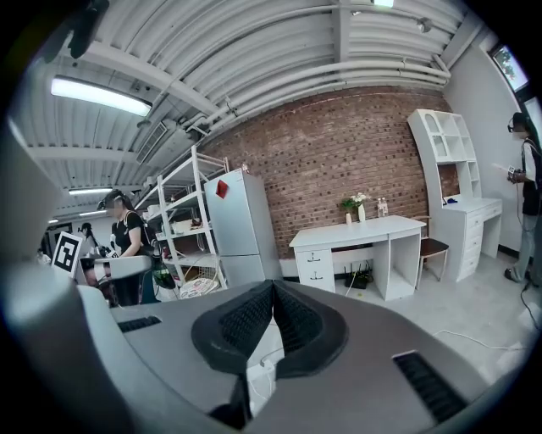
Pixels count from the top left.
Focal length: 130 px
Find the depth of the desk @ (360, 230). Approx. 1.014 m.
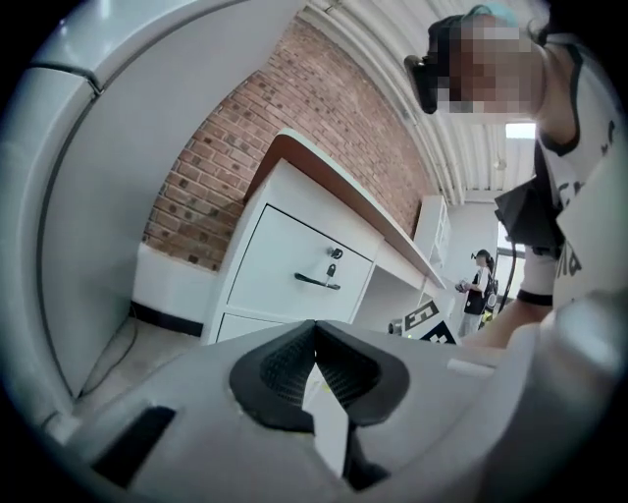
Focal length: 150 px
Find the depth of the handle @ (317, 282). Approx. 0.273 m.
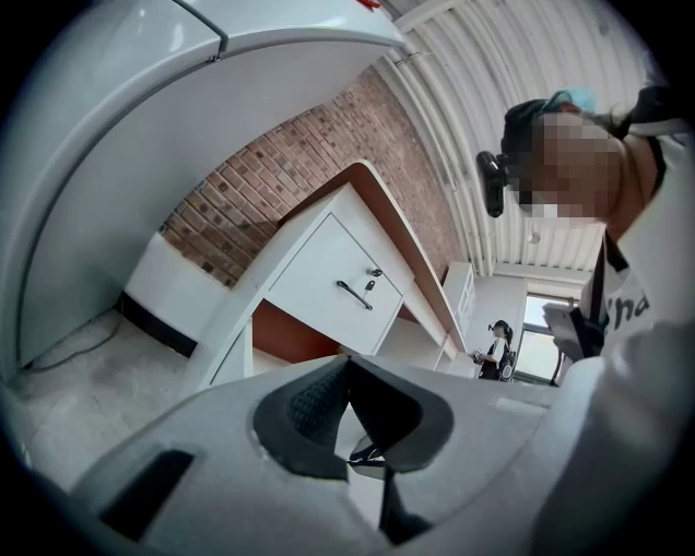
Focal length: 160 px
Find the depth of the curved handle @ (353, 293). Approx. 0.321 m.
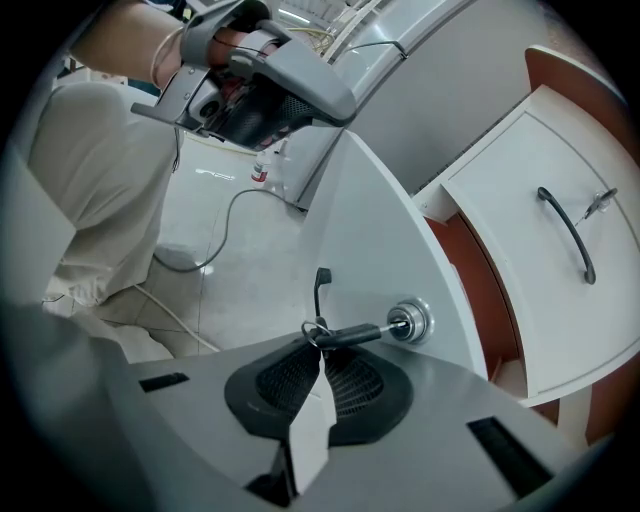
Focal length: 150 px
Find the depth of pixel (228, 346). Approx. 0.298 m.
